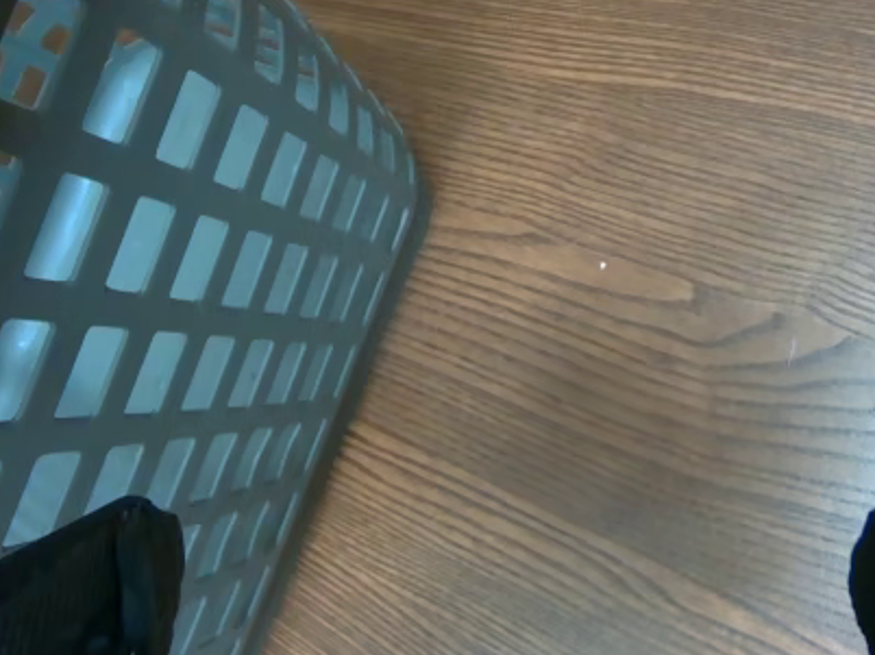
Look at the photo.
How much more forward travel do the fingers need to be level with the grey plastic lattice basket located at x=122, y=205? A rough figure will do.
4 inches
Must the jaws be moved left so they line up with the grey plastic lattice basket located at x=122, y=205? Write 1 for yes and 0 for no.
1
